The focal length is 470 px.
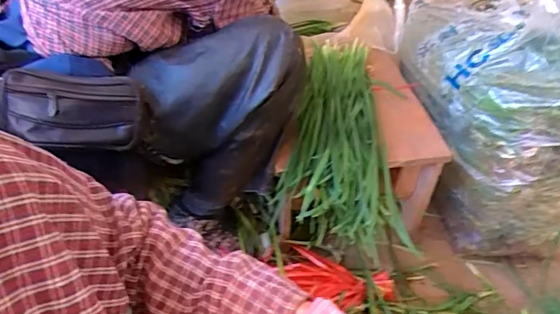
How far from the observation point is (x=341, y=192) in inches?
29.28

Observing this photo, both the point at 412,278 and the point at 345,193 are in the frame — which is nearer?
the point at 345,193

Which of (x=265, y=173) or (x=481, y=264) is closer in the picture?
(x=265, y=173)

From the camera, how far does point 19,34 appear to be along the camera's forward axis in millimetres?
626

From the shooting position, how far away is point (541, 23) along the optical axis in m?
0.761

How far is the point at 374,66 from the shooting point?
1028mm

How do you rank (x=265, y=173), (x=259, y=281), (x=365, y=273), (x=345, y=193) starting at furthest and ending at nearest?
(x=365, y=273)
(x=265, y=173)
(x=345, y=193)
(x=259, y=281)

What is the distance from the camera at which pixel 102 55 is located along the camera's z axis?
0.644 meters

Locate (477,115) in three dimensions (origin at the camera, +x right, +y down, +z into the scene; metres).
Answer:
(0.358, -0.075, 0.846)

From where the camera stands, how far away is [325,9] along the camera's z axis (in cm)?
136.2

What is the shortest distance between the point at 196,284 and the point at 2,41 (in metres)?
0.462

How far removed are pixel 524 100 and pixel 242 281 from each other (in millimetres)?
626

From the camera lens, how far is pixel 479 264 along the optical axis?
99.4cm

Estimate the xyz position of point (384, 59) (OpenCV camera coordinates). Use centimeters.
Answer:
(23.7, -22.0, 105.6)

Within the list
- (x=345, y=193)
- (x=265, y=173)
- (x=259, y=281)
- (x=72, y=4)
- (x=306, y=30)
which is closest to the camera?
(x=259, y=281)

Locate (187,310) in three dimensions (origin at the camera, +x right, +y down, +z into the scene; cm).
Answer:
(-7.7, 12.8, 38.7)

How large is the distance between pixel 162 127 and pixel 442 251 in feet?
2.158

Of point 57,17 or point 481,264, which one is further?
point 481,264

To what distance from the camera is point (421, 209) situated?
950mm

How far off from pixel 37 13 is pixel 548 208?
2.969ft

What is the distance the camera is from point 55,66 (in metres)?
0.610

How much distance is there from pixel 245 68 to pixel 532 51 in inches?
19.77

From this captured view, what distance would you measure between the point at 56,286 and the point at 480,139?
0.797 meters
